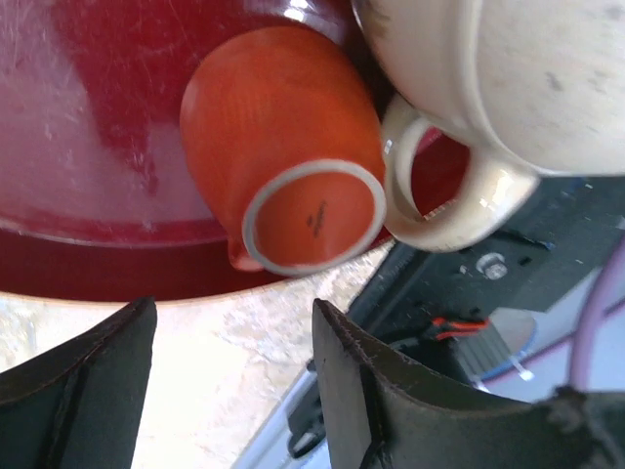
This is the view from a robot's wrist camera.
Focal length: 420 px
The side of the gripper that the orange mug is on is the right.
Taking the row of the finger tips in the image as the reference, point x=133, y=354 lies below it.
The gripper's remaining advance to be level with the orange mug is 0.5 centimeters.
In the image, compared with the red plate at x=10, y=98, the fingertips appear lower.
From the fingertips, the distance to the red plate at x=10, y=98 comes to 9.8 centimeters.
